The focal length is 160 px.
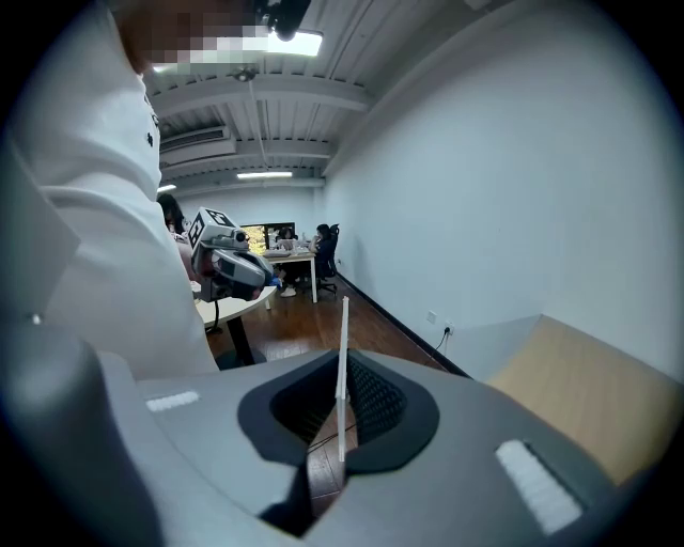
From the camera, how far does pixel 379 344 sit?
156.4 centimetres

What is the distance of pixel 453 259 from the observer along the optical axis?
3.533 feet

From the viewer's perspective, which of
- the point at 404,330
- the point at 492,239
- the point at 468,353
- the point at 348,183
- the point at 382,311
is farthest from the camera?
the point at 348,183

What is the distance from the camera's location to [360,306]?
8.051 ft

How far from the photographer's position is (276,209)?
4966 millimetres

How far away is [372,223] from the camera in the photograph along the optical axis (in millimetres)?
2220

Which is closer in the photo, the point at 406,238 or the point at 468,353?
the point at 468,353

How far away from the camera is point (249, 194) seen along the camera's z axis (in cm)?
457.6

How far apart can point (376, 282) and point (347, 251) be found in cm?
123.4

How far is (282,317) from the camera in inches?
82.84

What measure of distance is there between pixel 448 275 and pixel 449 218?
1.432 feet

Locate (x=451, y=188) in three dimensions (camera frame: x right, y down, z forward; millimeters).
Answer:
(807, -627, 1001)

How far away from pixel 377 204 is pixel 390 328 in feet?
5.195

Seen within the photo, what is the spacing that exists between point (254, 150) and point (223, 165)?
1.631 meters

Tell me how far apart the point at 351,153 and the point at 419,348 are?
3289mm

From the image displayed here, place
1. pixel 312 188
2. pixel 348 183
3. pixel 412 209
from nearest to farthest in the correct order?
pixel 412 209, pixel 348 183, pixel 312 188

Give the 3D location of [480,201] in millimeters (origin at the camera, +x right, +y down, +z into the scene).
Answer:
(884, -459, 813)

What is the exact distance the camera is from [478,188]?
0.805 m

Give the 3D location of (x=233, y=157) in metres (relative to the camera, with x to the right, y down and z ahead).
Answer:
(-2.652, -2.759, 2.951)

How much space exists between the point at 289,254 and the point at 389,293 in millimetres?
1568

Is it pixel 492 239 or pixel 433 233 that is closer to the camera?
pixel 492 239

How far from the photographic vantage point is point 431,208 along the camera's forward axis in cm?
122.2

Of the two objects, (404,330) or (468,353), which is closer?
(468,353)
